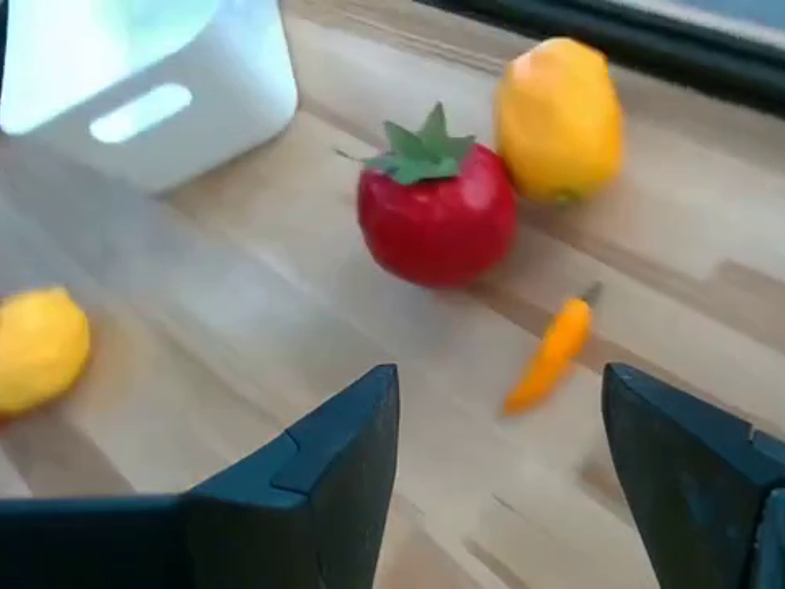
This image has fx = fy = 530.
<question>The yellow-orange fruit near (558, 112) — how far ahead of the fingertips along the approach axis? A rough figure will do. Answer in a sentence.</question>
<answer>Moving straight along its axis, the tool tip reaches the level of the yellow-orange fruit near (558, 112) after 5 inches.</answer>
<question>The yellow-orange fruit near (558, 112) sideways from the fingers: how far? A rough figure will do. Answer in a sentence.</question>
<answer>For the fingers to line up with the yellow-orange fruit near (558, 112), the hand should shift 1 inch right.</answer>
<question>In the wrist-mounted camera's picture, how far above or below the tool's aim does the yellow-orange fruit near (558, 112) appear? A rough figure will do. Answer in a sentence.</question>
<answer>The up/down offset of the yellow-orange fruit near (558, 112) from the tool axis, in the end effector's frame, is 2 inches up.</answer>
